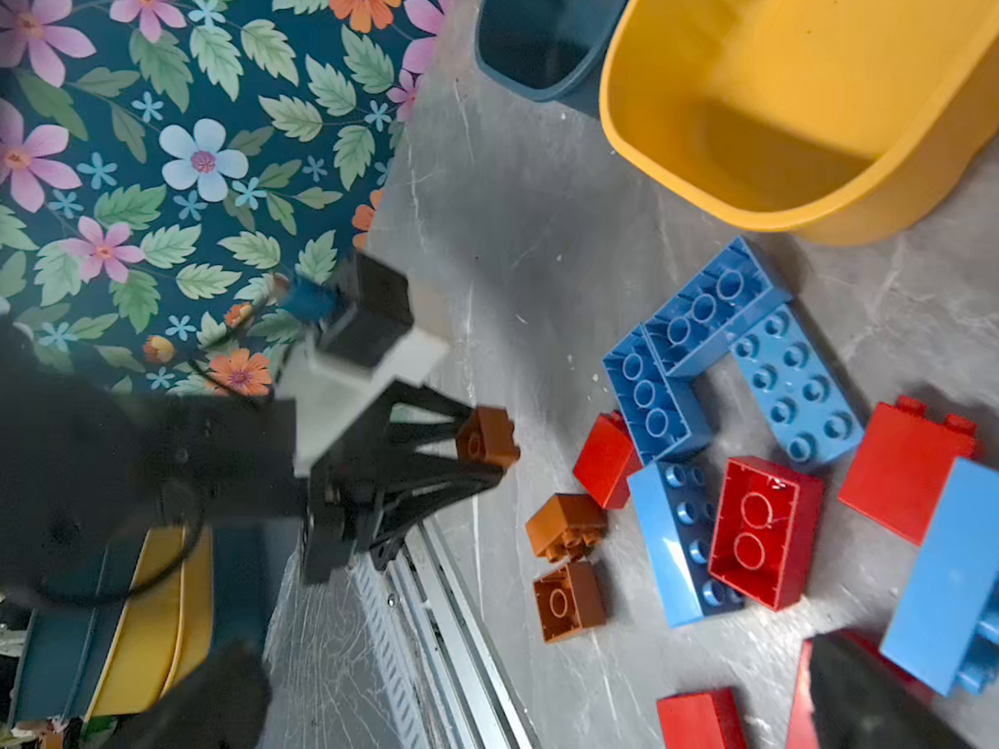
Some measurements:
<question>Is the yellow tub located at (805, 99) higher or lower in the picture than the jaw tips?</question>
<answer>Higher.</answer>
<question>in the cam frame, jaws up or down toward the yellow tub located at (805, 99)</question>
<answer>Up.</answer>
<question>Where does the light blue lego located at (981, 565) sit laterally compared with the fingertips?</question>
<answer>5 inches to the right.</answer>
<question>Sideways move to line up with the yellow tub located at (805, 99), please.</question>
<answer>5 inches to the right.</answer>
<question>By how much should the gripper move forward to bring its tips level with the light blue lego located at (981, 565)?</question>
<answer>Approx. 2 inches.</answer>
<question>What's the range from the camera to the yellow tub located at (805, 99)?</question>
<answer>Approx. 10 inches.</answer>
